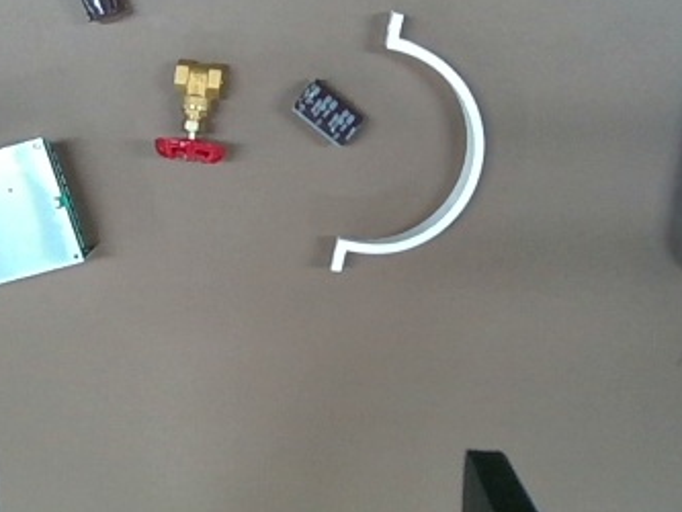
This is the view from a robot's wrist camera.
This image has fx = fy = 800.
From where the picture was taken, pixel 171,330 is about 64.6cm away.
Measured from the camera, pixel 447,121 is 60.6cm away.
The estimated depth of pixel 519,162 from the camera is 61.9cm.
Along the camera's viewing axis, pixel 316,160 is 61.0cm out.
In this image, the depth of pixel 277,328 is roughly 65.0cm.
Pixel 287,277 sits 63.7cm from the camera.
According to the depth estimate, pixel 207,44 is 57.8cm from the camera.
